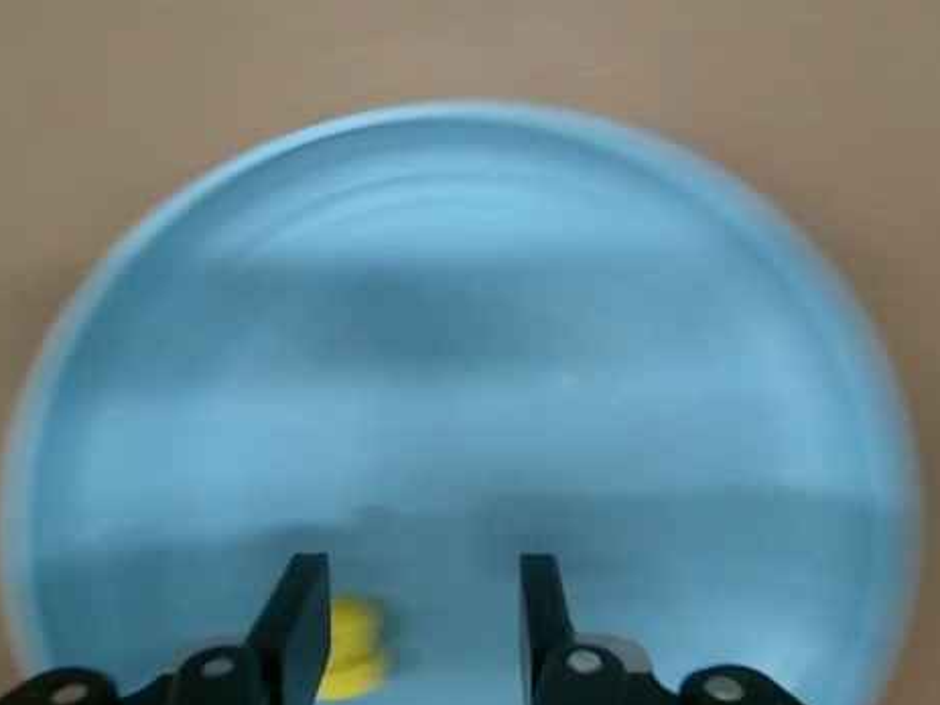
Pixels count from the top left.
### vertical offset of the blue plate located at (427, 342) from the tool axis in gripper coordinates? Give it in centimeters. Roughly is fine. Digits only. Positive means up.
5

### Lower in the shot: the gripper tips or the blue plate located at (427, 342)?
The gripper tips

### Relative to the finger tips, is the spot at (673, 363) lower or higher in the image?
Higher

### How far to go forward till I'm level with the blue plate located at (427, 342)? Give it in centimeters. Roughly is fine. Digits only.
3

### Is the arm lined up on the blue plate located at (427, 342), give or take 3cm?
Nope

